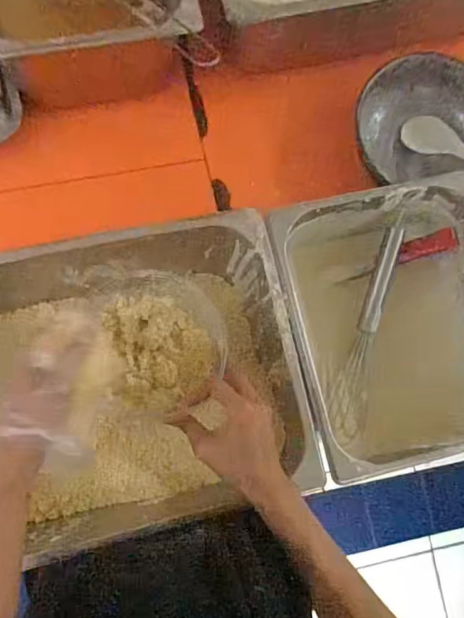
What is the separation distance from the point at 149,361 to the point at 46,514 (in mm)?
249

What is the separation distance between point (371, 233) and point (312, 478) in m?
0.319

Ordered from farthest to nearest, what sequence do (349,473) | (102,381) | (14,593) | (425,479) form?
(425,479), (349,473), (102,381), (14,593)

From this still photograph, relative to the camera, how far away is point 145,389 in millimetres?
531

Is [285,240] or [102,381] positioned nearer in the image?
[102,381]

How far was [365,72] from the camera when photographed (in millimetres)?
709

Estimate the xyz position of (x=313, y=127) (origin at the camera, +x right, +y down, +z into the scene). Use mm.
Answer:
(115, -250, 732)

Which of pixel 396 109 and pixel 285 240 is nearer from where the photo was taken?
pixel 285 240

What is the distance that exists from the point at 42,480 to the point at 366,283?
1.598 feet

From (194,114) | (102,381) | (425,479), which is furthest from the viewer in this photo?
(425,479)

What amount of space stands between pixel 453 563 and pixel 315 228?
1.608 m

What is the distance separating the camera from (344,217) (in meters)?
0.657

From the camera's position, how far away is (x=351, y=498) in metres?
1.498

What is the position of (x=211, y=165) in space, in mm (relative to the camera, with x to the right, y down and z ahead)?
(-29, -206, 759)

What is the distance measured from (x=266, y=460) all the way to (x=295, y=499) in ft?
0.159

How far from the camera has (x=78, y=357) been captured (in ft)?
1.335

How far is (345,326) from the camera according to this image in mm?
647

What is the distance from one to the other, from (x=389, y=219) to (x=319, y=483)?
0.336 m

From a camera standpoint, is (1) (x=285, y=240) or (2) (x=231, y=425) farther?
(1) (x=285, y=240)

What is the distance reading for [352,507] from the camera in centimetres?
149.0

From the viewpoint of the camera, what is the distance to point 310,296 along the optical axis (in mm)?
672

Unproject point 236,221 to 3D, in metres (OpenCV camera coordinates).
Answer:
(0.005, -0.095, 0.569)

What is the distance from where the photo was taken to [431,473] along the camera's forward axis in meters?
1.501
